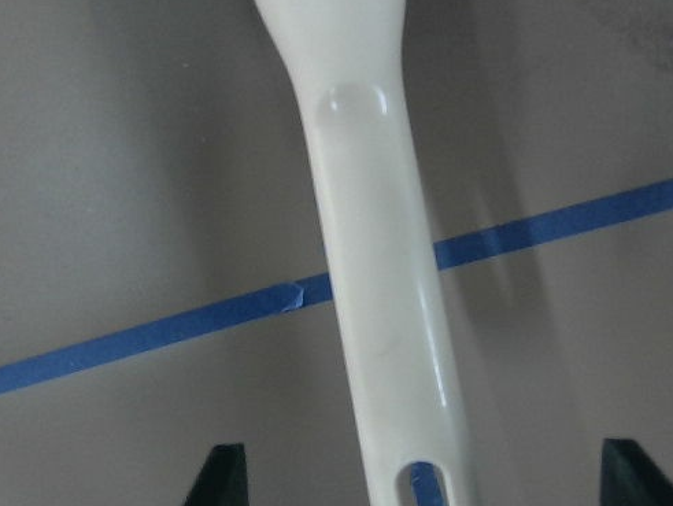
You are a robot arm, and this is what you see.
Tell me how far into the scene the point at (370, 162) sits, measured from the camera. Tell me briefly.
13 cm or so.
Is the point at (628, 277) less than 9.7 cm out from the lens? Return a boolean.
False
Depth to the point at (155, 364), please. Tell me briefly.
About 23 cm from the camera.
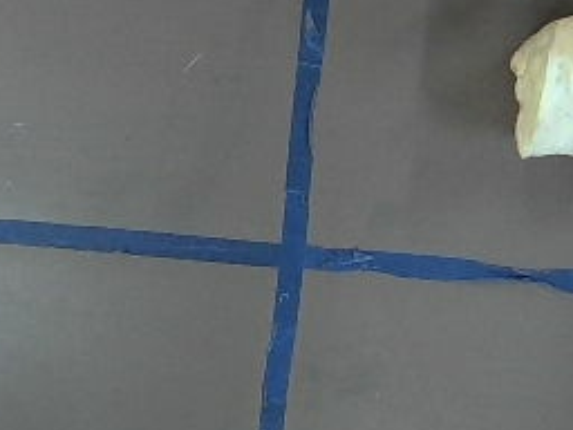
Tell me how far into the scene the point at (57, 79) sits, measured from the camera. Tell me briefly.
40 cm or so.
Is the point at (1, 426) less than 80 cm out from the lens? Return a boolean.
True
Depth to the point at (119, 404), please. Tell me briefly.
About 42 cm from the camera.
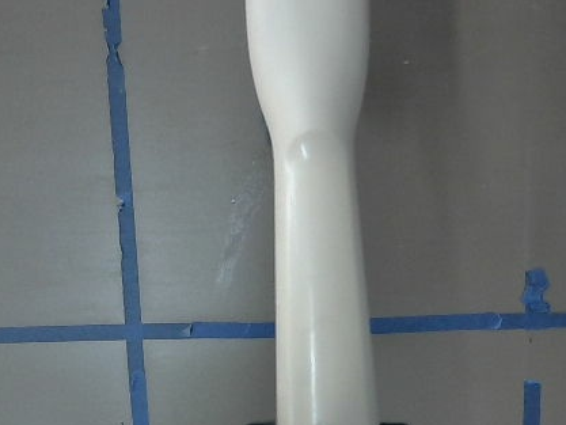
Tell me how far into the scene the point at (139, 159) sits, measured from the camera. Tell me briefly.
37 cm or so.
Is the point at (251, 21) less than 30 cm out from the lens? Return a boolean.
True
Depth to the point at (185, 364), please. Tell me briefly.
About 38 cm from the camera.
